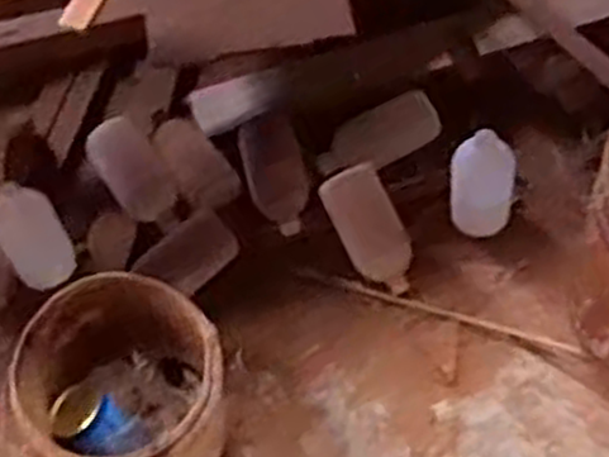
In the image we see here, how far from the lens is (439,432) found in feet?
4.67

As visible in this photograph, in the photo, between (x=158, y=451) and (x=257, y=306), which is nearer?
(x=158, y=451)

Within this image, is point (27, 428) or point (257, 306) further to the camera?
point (257, 306)

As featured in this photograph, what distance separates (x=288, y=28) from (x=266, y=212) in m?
0.33

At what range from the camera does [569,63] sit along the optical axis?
1.67 m

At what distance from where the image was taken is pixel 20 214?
1512mm

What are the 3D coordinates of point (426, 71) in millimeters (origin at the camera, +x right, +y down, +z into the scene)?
(207, -267, 1666)

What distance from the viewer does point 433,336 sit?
4.884ft

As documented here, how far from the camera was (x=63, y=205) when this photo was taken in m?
1.59

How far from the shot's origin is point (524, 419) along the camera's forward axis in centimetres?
141.6

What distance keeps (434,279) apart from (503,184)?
0.612 feet

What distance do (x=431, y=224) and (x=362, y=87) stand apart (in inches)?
10.63

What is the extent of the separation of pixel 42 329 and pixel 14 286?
0.718 feet

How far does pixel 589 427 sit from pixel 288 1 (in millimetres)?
838

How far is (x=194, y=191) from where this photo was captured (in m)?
1.58

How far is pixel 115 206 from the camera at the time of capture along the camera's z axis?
1612 millimetres

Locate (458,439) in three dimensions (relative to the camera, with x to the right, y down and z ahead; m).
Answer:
(0.221, 0.302, 1.415)

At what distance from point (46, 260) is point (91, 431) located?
338 millimetres

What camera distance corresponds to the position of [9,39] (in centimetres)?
158.1

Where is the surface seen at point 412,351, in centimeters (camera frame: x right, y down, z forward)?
(16.2, 18.4, 148.4)

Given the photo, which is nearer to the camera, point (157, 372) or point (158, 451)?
point (158, 451)
